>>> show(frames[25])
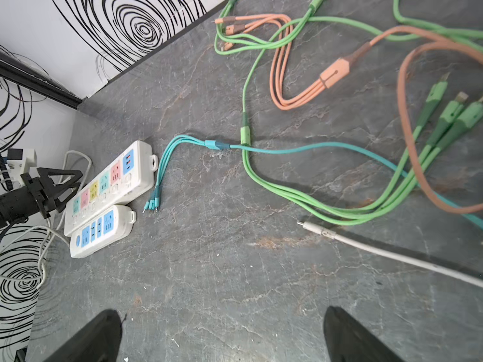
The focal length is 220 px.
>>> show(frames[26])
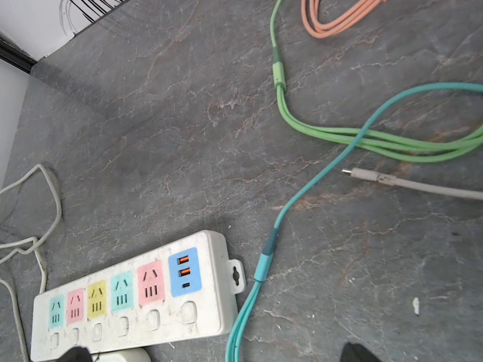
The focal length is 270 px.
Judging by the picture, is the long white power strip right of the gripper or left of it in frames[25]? Left.
